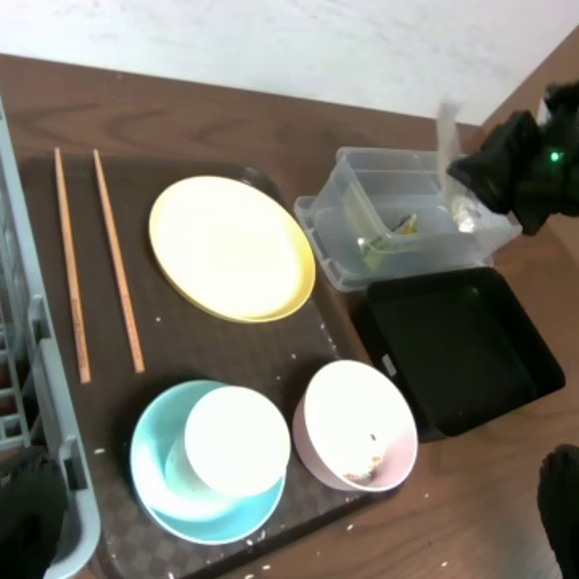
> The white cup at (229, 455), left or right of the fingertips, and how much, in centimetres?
4.3 cm to the left or so.
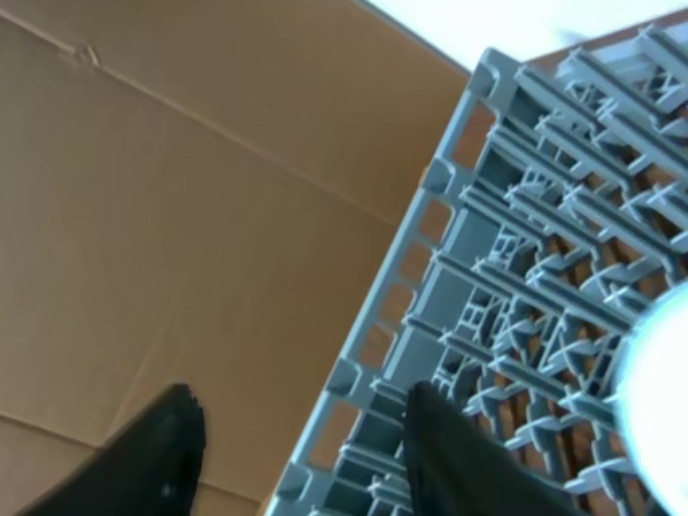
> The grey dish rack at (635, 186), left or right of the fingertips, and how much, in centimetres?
23.5 cm to the right or so.
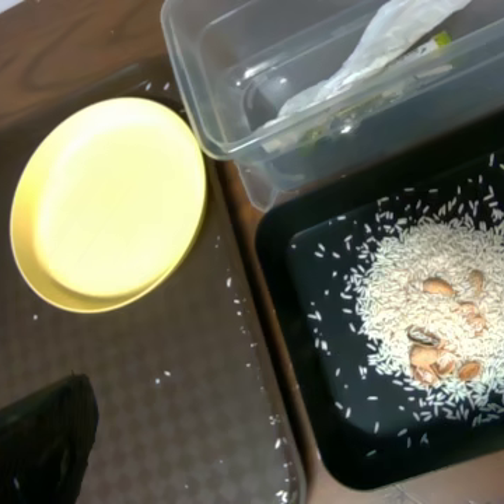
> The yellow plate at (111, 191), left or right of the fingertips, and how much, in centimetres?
17.7 cm to the left or so.
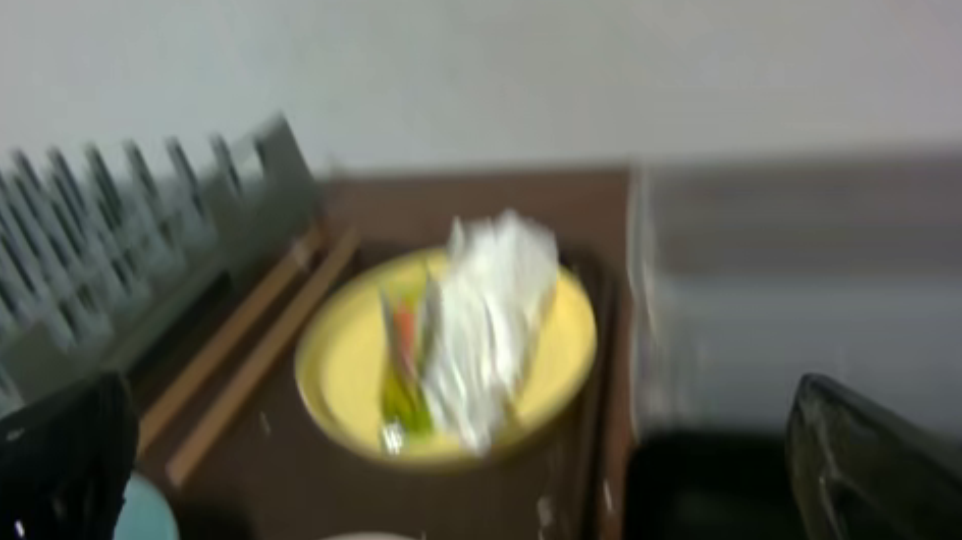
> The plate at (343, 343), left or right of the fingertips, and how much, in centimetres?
7.5 cm to the left or so.
